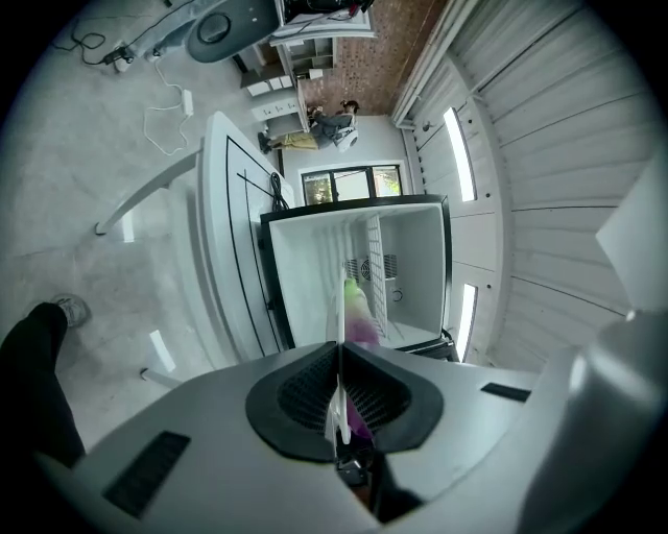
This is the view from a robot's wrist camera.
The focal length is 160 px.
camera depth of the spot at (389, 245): 21.1 in
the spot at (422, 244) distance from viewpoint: 16.0 in
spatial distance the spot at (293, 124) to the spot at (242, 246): 123.5 in
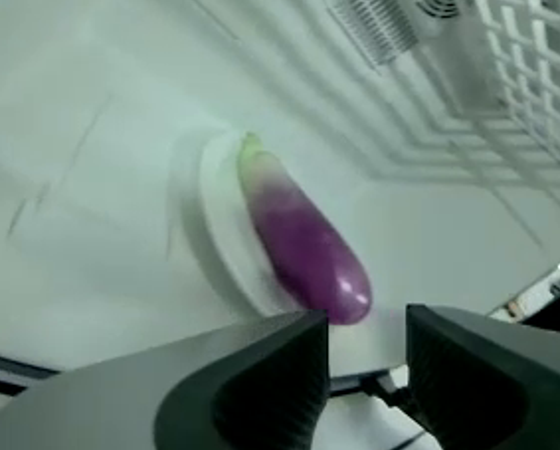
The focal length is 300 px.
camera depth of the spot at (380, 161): 13.7 in
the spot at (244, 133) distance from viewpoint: 10.4 in
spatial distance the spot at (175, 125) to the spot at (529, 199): 13.1 in
